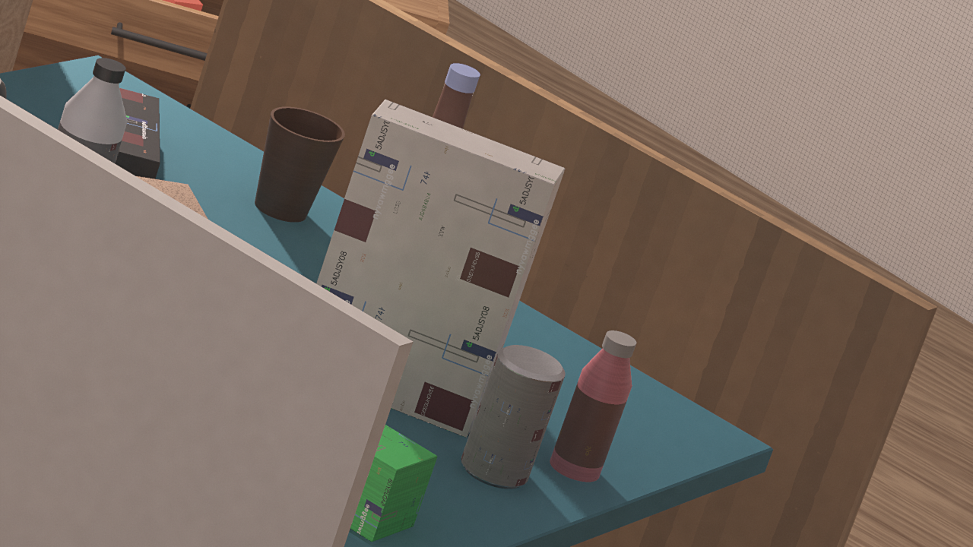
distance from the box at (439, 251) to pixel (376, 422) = 1.7ft.
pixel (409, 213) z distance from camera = 13.4ft.
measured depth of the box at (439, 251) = 13.4ft.
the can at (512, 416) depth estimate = 13.3ft.
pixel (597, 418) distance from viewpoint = 13.5ft.
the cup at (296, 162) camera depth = 14.6ft.
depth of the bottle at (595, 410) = 13.5ft.
